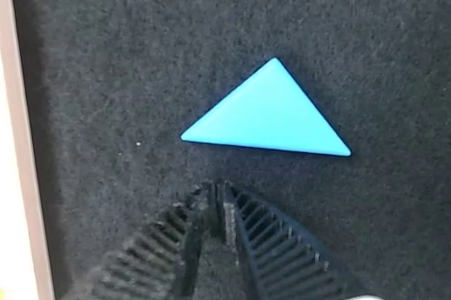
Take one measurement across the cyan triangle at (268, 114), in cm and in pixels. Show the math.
True span ≈ 2.5 cm
Endpoints: (265, 148), (274, 57)
Span in pixels = √((274 − 265)² + (148 − 57)²) = 91 px
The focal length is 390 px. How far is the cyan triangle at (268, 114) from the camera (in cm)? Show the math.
Distance from the camera = focal length × true span / span in pixels = 390 × 2.5 / 91 = 10.7 cm
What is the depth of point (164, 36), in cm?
11.3
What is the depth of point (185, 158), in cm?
12.1
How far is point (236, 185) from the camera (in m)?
0.121
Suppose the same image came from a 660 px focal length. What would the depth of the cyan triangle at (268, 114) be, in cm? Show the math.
Distance from the camera = focal length × true span / span in pixels = 660 × 2.5 / 91 = 18.1 cm
